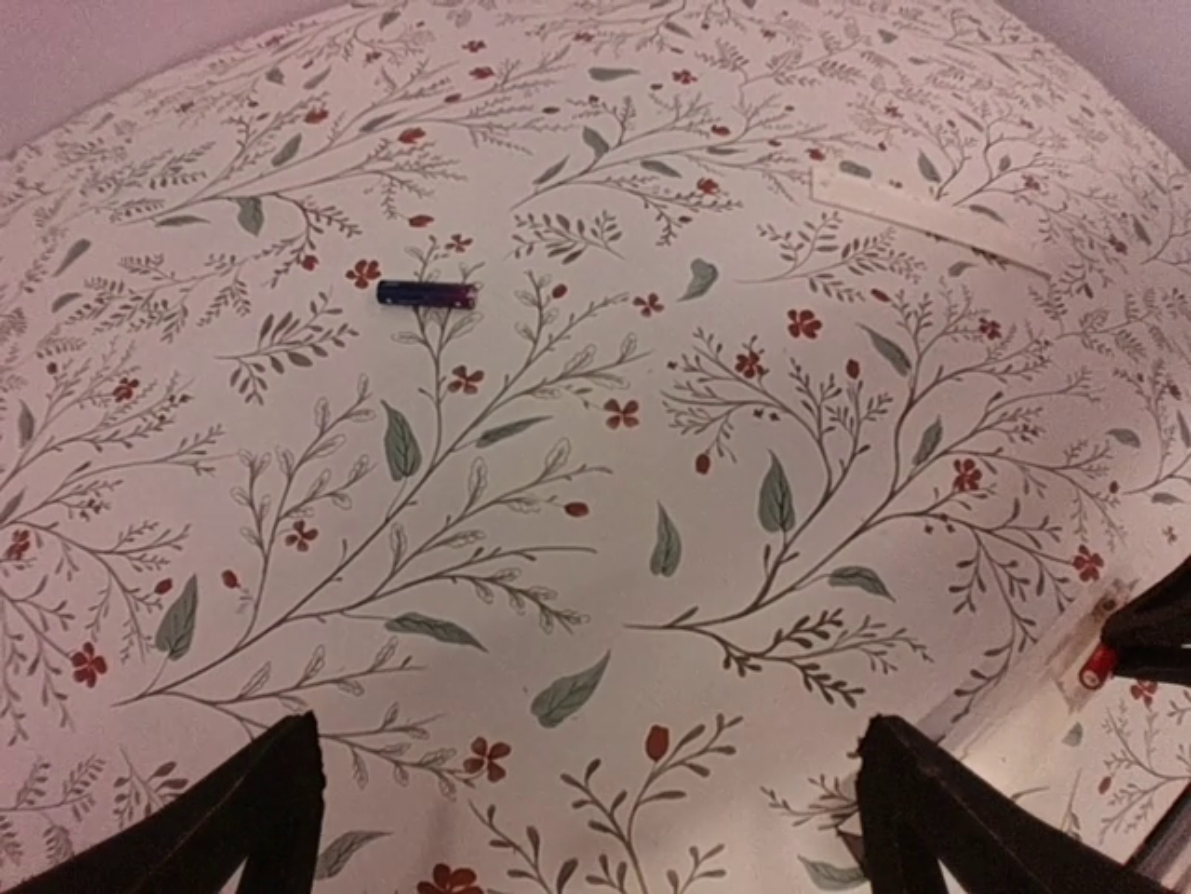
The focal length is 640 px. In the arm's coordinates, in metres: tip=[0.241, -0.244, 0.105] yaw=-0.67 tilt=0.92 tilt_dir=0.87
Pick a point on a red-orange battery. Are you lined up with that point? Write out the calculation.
Red-orange battery: at (1098, 669)
Spot straight below the gripper: (579, 751)
Error right in the picture ≈ 0.171 m
Error up in the picture ≈ 0.007 m
Picture right, in the arm's axes = (cos(yaw), sin(yaw)) = (cos(-0.67), sin(-0.67)) = (0.784, -0.621)
Picture up, in the arm's axes = (-sin(yaw), cos(yaw)) = (0.621, 0.784)
Move = error right * picture right + error up * picture up = 0.171 * (0.784, -0.621) + 0.007 * (0.621, 0.784) = (0.138, -0.101) m
Target = tip + move = (0.241, -0.244) + (0.138, -0.101) = (0.379, -0.345) m
Distance to move = sqrt(0.138^2 + (-0.101)^2) = 0.171 m
Lined up (within 0.02 m)? 0.171 >= 0.02, so no
